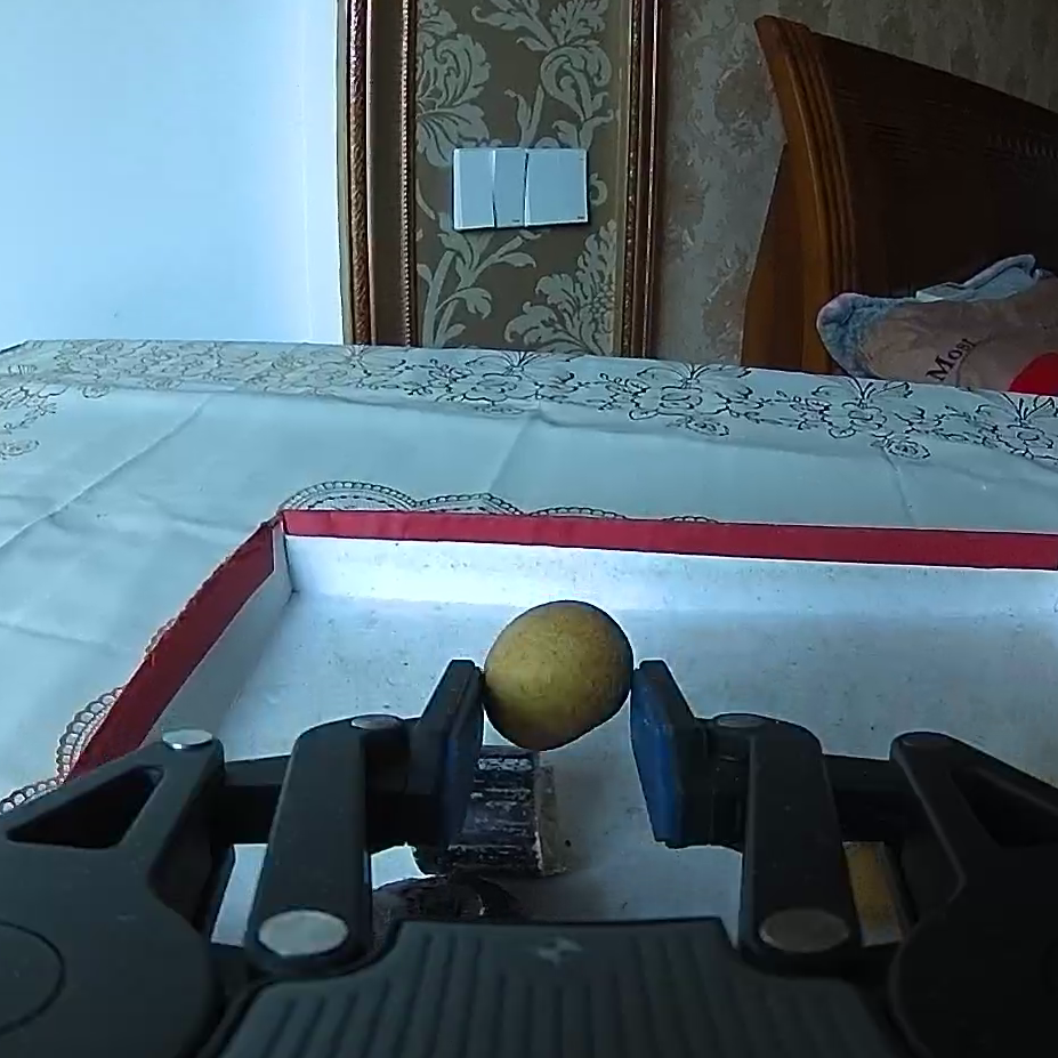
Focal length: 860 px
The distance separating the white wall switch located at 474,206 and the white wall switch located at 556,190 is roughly 108 millimetres.
